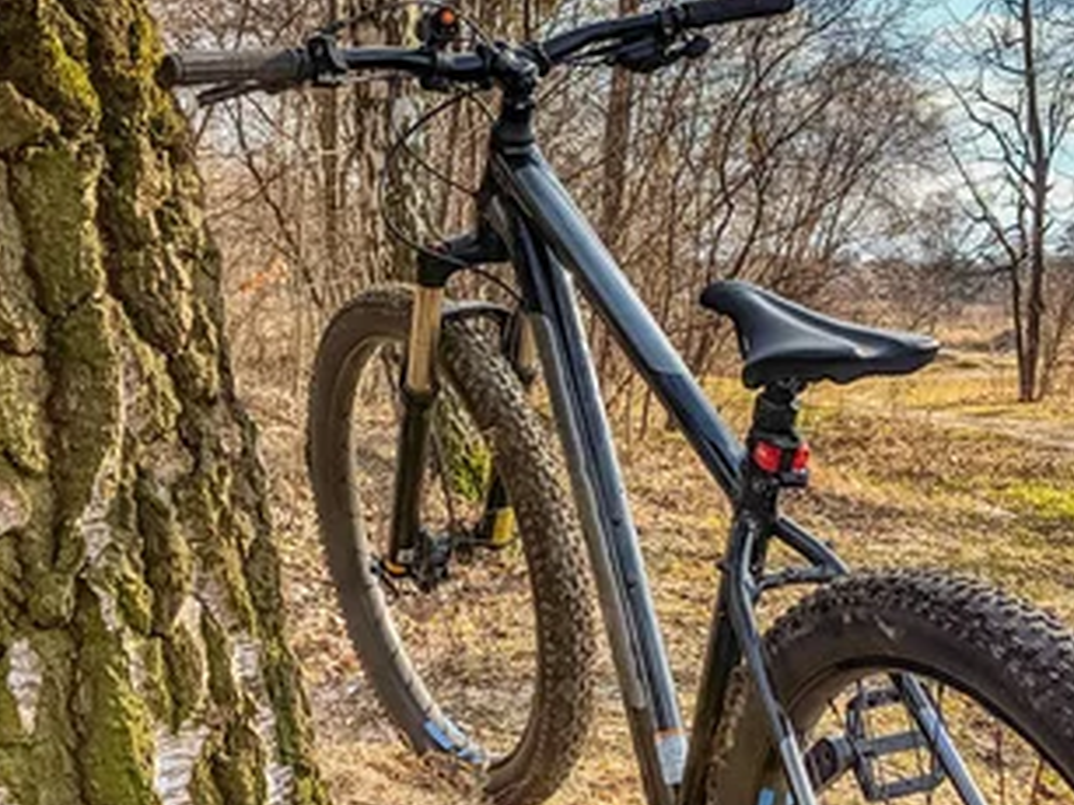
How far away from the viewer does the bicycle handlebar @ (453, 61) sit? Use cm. The depth is 151.2 centimetres.
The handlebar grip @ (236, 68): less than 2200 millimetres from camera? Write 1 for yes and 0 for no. 1
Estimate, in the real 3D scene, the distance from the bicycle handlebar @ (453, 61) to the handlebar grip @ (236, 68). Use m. About 0.239 metres, straight-line.
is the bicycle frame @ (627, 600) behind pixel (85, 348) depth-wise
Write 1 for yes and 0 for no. 1
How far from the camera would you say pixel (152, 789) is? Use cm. That's 106.4 centimetres.
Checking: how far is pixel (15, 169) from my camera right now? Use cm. Close to 102.9 centimetres.
